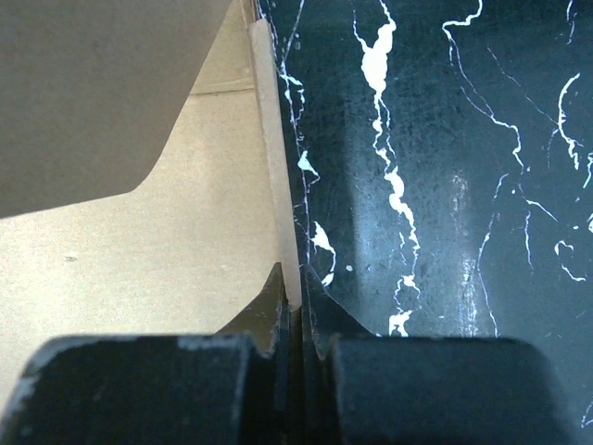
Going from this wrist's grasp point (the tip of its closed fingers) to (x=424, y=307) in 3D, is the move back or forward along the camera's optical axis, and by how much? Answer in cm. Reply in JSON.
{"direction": "forward", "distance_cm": 2.0}

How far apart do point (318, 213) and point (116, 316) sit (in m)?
0.104

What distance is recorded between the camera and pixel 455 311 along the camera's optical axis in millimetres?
170

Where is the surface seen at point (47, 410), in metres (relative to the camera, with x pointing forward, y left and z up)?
(0.030, 0.021, -0.015)

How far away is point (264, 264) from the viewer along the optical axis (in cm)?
16.3

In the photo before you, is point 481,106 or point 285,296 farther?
point 481,106

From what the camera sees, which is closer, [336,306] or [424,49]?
[336,306]

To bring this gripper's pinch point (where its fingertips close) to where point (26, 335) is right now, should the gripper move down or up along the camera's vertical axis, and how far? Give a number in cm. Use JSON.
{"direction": "down", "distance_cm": 3.1}

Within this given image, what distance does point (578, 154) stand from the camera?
0.159 metres

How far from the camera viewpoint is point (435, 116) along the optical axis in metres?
0.156

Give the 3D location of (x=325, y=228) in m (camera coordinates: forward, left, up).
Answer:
(0.163, -0.011, -0.001)

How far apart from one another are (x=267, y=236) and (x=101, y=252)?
75 millimetres

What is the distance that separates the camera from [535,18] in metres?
0.151

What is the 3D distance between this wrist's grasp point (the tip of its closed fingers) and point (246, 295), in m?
0.030

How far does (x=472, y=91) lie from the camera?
155 mm

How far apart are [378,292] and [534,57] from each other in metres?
0.122

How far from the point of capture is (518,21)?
0.151 metres

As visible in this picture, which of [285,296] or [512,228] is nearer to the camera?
[285,296]

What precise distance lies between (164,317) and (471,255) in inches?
5.66

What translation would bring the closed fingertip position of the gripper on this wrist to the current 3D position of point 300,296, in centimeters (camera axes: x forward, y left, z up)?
(-4.2, -0.2, -0.1)

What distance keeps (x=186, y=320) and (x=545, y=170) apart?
176 millimetres

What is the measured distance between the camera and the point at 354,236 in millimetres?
164

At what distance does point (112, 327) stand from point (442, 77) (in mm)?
185

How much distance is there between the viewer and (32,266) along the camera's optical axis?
161 millimetres

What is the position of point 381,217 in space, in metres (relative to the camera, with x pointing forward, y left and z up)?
(0.163, -0.036, 0.004)
